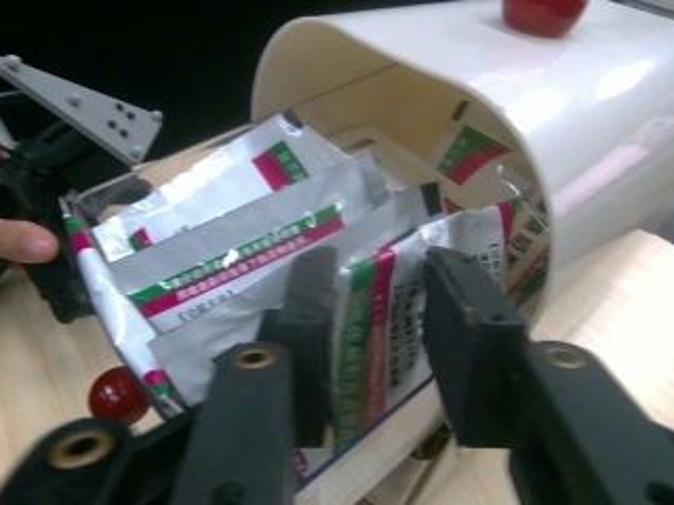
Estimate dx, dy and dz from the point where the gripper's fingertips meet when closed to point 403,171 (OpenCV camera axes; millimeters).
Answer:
(20, -42, 87)

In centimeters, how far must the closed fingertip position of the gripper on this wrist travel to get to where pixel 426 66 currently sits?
5.4

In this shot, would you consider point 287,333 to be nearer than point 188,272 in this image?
Yes

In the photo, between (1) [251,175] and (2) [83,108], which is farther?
(2) [83,108]

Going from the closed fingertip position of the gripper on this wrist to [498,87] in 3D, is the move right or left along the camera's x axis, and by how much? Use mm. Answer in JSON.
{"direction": "right", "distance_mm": 29}

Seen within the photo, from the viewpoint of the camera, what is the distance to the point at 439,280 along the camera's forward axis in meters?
0.091

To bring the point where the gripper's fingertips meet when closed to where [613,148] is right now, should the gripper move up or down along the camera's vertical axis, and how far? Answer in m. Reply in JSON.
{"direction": "up", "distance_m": 0.035}

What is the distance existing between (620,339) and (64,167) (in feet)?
1.278

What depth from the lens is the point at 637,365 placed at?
12.86 inches

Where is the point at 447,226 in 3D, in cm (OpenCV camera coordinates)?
(2.8, -0.7, 11.5)

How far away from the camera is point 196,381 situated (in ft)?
0.274

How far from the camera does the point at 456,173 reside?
0.654ft

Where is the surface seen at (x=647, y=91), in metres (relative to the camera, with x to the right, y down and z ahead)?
(0.097, -0.050, 0.141)

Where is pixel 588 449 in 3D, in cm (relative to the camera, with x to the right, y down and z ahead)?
(2.9, 2.3, 5.2)

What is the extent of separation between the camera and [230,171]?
0.159 meters

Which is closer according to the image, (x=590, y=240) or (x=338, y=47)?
(x=590, y=240)

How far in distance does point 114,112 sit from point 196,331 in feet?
0.657

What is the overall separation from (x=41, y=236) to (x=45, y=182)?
0.033 meters

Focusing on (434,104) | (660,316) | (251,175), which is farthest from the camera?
(660,316)

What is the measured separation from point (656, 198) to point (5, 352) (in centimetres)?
33.7

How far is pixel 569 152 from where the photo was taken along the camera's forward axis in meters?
0.109

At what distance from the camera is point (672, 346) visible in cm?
34.6

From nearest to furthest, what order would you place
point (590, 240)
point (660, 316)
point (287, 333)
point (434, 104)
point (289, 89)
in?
1. point (287, 333)
2. point (590, 240)
3. point (289, 89)
4. point (434, 104)
5. point (660, 316)

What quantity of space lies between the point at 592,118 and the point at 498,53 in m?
0.031

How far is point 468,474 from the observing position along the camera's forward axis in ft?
0.825

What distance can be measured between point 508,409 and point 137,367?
0.227ft

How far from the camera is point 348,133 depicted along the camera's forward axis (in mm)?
212
